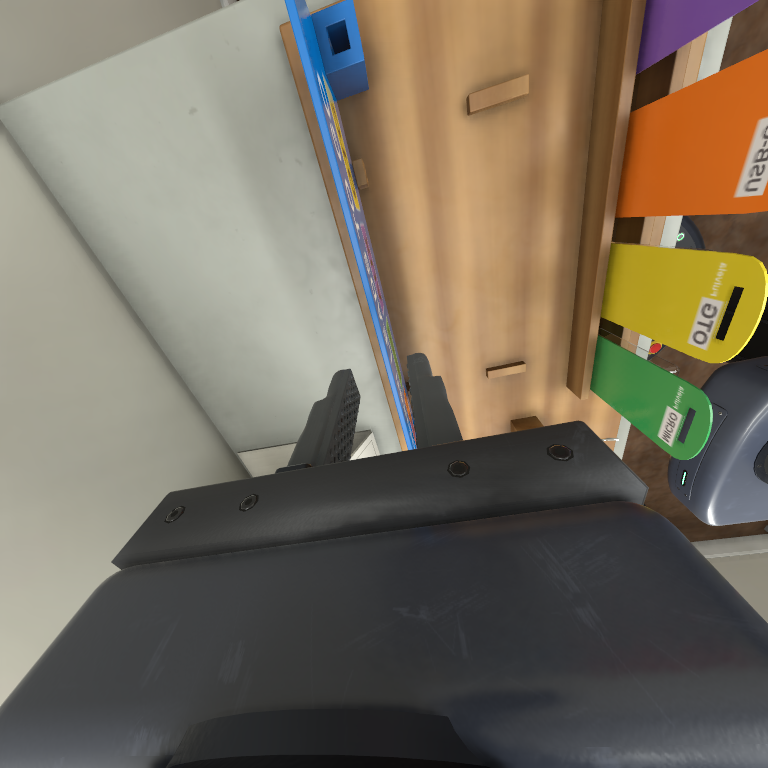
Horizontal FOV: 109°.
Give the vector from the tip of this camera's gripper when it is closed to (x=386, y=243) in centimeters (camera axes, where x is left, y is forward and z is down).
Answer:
(-0.3, 8.5, -11.9)

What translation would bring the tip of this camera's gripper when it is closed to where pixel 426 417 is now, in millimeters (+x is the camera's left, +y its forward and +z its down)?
(-16, -59, 16)

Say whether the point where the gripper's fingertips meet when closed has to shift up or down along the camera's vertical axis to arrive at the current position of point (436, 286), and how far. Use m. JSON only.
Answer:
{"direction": "up", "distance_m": 0.088}

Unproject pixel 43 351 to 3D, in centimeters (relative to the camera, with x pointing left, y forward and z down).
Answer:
(26.4, 21.3, -2.5)

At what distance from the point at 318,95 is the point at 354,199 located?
0.187 ft

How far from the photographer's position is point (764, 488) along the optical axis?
0.404 meters

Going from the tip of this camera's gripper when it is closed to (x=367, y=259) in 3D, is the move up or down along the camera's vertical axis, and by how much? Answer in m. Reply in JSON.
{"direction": "up", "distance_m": 0.079}

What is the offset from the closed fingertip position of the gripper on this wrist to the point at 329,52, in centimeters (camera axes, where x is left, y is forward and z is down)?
(3.0, 0.1, -18.6)

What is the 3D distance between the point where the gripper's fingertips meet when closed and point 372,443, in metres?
0.214

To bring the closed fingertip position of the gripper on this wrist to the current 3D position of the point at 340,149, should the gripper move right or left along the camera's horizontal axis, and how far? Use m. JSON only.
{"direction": "left", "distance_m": 0.024}

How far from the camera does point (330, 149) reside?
132mm

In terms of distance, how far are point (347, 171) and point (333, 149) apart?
0.043 meters

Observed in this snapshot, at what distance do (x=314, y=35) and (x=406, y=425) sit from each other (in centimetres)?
23.8

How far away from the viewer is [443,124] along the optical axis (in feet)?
0.661

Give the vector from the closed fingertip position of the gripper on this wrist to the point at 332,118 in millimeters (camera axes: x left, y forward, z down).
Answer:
(28, -4, -143)

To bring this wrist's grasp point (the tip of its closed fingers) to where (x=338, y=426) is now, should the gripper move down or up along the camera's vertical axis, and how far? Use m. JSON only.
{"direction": "down", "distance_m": 0.021}

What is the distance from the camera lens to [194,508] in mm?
70

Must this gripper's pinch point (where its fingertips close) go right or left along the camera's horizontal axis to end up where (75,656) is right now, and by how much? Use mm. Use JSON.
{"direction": "left", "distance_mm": 50}

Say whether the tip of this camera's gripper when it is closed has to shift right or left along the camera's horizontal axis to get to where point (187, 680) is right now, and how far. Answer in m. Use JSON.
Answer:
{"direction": "left", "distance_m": 0.027}

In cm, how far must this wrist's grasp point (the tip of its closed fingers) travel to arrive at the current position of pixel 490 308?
16.9
